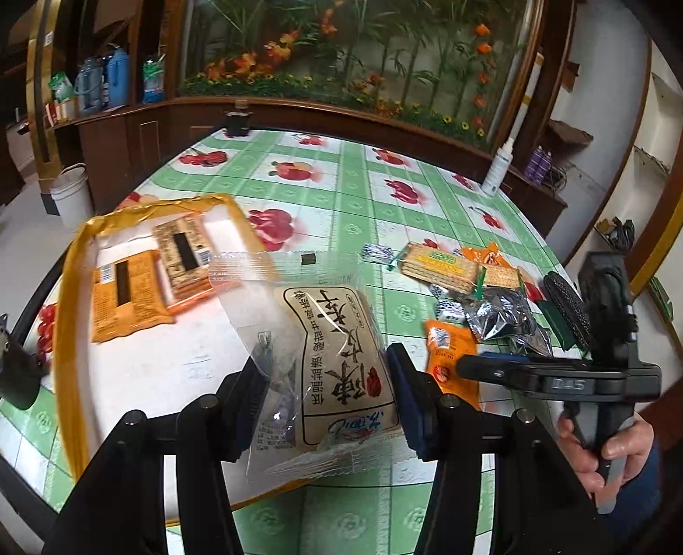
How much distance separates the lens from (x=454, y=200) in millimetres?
517

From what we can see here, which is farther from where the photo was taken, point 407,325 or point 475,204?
point 475,204

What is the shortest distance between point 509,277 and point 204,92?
146.8 cm

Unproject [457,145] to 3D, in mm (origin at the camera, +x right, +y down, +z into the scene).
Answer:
(611, -682, 1192)

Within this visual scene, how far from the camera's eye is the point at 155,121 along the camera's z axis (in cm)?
96.8

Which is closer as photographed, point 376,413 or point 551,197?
point 376,413

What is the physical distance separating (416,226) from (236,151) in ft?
1.237

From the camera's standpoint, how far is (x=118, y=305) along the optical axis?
0.166 m

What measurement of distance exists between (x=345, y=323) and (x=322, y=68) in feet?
4.487

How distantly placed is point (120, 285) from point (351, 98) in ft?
4.314

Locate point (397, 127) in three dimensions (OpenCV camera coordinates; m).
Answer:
(0.279, -0.726, 1.143)

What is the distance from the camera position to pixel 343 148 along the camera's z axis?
58.5 centimetres

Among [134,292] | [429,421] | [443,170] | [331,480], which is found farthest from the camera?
[443,170]

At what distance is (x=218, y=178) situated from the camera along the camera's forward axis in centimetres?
38.0

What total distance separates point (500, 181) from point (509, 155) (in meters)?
0.080

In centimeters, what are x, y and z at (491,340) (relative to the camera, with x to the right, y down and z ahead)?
(16.9, 7.0, 26.5)

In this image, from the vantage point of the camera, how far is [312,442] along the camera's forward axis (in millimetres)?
84

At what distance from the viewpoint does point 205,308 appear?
0.213m

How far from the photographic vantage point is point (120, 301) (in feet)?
0.559

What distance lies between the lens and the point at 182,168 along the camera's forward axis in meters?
0.383

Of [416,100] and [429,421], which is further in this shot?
[416,100]

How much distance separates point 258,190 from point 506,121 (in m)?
1.464

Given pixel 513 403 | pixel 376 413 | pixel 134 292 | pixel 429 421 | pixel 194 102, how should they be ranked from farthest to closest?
1. pixel 194 102
2. pixel 513 403
3. pixel 134 292
4. pixel 376 413
5. pixel 429 421
